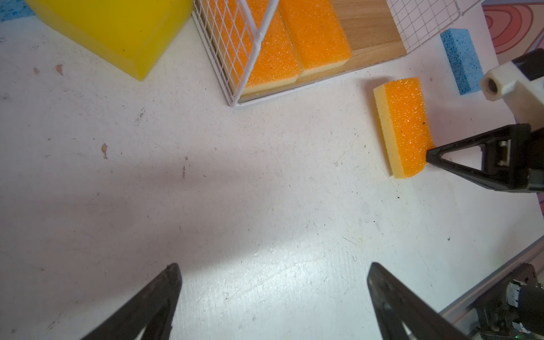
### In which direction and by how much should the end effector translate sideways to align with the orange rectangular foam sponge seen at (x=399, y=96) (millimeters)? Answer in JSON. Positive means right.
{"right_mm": 165}

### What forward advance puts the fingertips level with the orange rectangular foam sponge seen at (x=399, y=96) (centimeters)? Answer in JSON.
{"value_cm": 19.4}

